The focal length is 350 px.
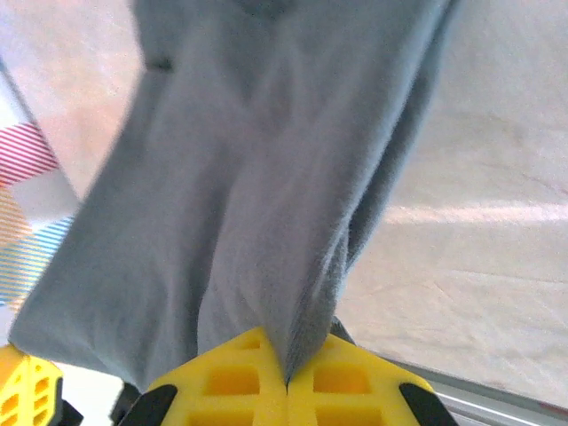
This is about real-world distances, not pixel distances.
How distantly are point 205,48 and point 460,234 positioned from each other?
0.646ft

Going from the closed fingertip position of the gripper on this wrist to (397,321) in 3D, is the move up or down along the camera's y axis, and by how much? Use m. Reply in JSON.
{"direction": "down", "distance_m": 0.046}

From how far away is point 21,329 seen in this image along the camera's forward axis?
8.15 inches

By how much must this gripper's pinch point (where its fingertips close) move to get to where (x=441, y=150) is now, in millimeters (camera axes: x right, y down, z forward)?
(85, -69, 93)

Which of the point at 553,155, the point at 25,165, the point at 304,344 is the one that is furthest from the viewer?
the point at 25,165

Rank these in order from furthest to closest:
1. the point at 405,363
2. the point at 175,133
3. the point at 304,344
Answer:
the point at 405,363, the point at 175,133, the point at 304,344

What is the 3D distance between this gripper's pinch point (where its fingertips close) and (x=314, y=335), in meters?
0.02

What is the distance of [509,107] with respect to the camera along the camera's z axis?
158mm

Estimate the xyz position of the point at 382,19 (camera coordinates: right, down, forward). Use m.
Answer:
(0.046, -0.087, 0.154)

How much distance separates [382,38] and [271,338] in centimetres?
13.6

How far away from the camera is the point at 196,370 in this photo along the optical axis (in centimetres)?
6.8

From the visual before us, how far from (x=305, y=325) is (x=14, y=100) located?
714 millimetres

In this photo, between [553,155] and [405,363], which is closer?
[553,155]

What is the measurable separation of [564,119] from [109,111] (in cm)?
40.4

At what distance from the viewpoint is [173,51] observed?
25.6 centimetres

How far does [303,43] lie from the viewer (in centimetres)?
18.8

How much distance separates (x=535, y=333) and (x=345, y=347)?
0.18 metres

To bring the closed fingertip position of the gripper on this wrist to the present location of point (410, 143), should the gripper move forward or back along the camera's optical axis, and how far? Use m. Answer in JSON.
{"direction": "forward", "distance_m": 0.096}

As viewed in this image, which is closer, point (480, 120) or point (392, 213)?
point (480, 120)

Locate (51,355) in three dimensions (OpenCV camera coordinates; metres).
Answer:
(-0.140, 0.086, 0.211)

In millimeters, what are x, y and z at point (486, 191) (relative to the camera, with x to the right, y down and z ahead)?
(108, -12, 181)

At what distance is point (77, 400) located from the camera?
2.097 ft

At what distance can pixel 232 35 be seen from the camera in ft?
0.71

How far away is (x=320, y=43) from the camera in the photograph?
17.9cm

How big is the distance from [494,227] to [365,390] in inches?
6.22

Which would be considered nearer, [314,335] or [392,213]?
[314,335]

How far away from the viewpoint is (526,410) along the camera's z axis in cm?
22.6
